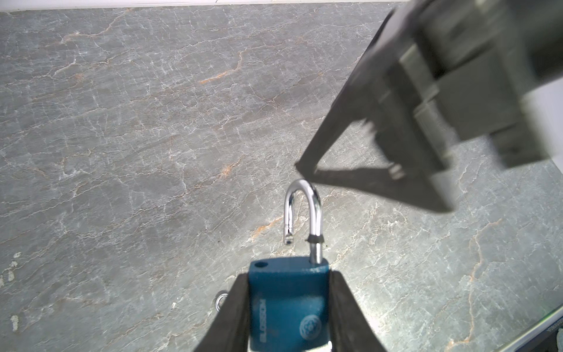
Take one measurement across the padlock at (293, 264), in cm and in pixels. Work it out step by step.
Physical size: about 3.5 cm
Edges: (249, 266), (328, 264)
Size in the image = sqrt((328 - 249)^2 + (266 - 264)^2) = 79 px
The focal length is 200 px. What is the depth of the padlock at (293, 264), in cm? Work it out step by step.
Depth = focal length * physical size / size in the image = 200 * 3.5 / 79 = 8.9 cm
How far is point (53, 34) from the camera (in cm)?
34.3
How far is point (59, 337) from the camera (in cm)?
21.8
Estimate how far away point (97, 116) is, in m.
0.306
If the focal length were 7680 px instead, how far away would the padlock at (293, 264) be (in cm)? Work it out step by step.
Depth = focal length * physical size / size in the image = 7680 * 3.5 / 79 = 340.3 cm
